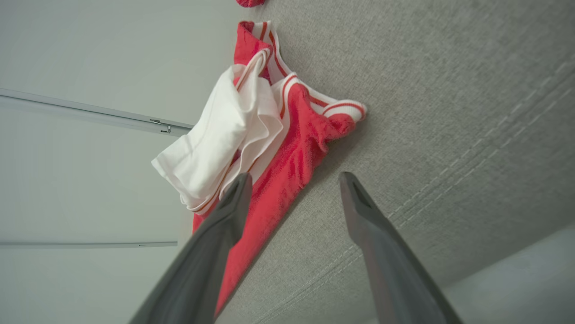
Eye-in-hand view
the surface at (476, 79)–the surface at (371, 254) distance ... 82 millimeters
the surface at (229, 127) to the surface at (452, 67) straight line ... 118 millimeters
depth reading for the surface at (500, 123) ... 85 millimeters
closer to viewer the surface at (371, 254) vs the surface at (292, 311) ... The surface at (371, 254)
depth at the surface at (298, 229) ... 176 millimeters
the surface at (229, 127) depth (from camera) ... 140 millimeters
